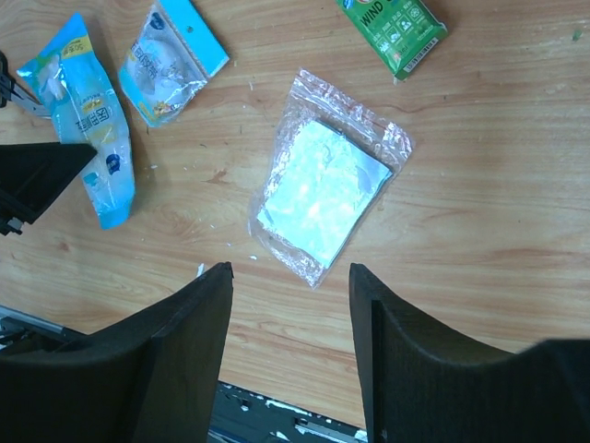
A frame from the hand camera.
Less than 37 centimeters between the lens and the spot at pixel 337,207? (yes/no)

yes

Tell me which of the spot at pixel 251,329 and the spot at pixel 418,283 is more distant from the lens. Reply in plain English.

Of the spot at pixel 251,329 and the spot at pixel 418,283, the one with the larger depth is the spot at pixel 251,329.

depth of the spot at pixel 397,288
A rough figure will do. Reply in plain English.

Looking through the camera, the spot at pixel 397,288 is about 27 centimeters away.

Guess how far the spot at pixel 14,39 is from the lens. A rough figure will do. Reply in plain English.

In camera coordinates, the spot at pixel 14,39 has a depth of 41 centimeters.

